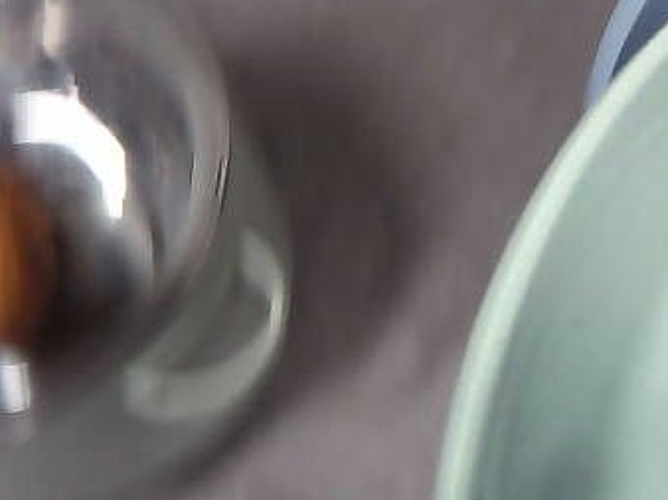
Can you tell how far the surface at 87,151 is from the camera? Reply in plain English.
Depth: 0.463 meters.

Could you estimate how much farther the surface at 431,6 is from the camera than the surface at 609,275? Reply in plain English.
Roughly 0.409 meters farther from the camera.

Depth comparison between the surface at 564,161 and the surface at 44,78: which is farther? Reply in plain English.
My answer is the surface at 44,78.

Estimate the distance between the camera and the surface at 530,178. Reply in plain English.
About 0.484 meters from the camera.

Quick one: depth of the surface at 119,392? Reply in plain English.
The camera is 0.330 meters from the surface at 119,392.

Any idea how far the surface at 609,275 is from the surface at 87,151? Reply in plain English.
I get 0.366 meters.

